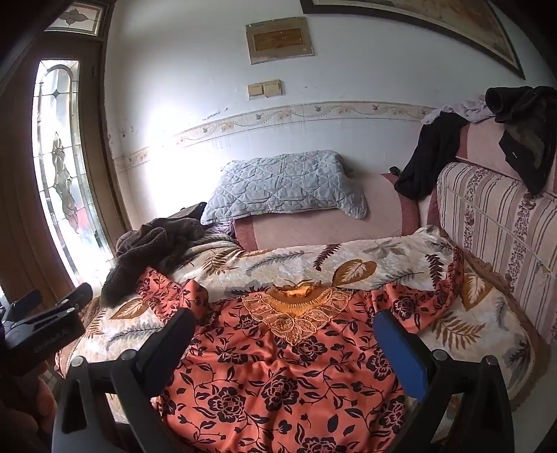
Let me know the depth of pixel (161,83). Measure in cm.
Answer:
It's roughly 83.9 cm from the lens.
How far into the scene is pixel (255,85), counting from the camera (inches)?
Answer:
33.9 in from the camera.
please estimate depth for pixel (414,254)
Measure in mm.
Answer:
I'd say 646 mm.
